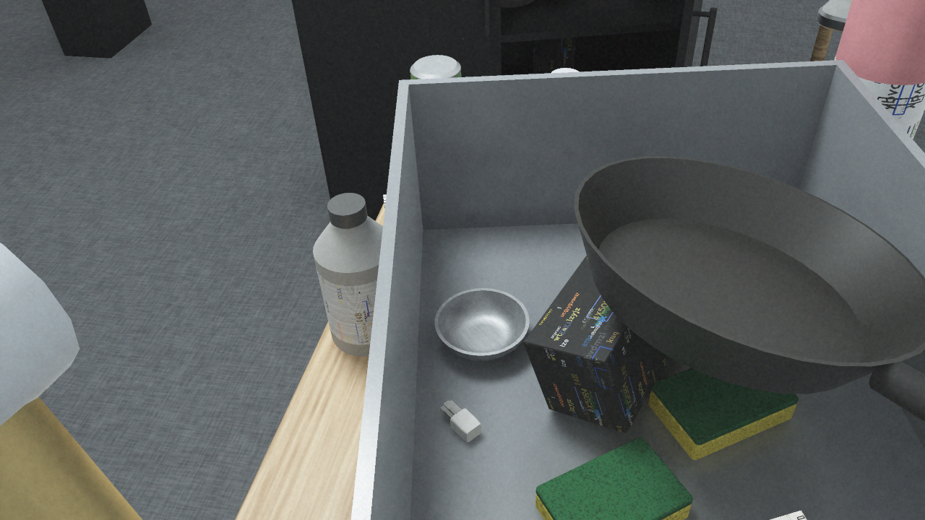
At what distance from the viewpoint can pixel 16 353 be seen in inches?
8.46

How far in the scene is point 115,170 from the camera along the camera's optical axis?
6.864 feet

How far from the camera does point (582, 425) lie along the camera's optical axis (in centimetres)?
59.2

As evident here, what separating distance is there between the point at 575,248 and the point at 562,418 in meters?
0.211

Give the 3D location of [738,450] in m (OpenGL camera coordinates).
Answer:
(0.207, -0.143, -0.569)

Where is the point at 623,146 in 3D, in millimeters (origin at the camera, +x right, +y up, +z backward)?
(154, 109, -726)

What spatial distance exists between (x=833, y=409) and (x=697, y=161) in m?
0.222

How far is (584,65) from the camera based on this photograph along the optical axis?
1933 millimetres

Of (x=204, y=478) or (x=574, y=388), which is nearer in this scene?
(x=574, y=388)

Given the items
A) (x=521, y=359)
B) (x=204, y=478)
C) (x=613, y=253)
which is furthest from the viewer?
(x=204, y=478)

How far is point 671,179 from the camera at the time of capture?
59.6 centimetres

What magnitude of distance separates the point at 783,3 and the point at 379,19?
6.129 ft

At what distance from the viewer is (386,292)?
0.473 m

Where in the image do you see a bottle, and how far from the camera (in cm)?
(349,271), 59.8 cm

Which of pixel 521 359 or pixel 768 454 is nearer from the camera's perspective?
pixel 768 454

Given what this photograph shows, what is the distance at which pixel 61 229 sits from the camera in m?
1.897

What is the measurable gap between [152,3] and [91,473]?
3165mm

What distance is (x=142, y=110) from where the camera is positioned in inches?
92.48
